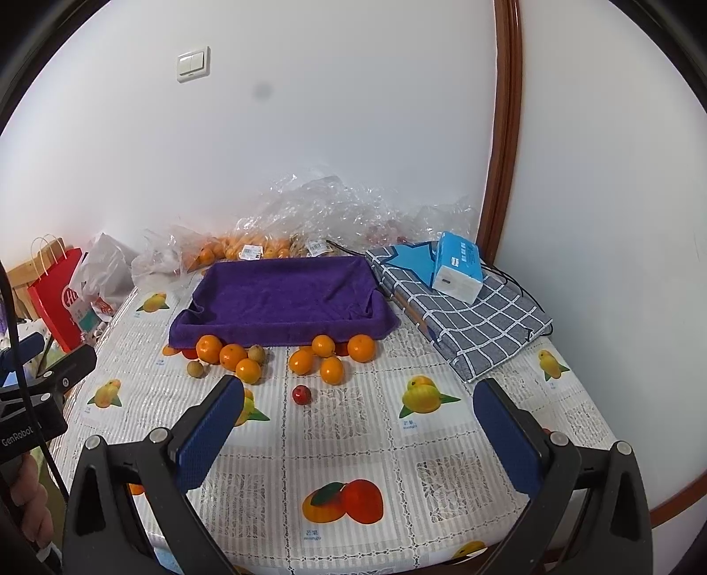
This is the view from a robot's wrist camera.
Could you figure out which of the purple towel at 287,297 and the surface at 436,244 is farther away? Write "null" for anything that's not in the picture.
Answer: My answer is the surface at 436,244.
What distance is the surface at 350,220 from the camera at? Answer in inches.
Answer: 25.6 inches, roughly.
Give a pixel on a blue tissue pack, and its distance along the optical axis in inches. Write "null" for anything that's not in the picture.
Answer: 458,268, 18.2 inches
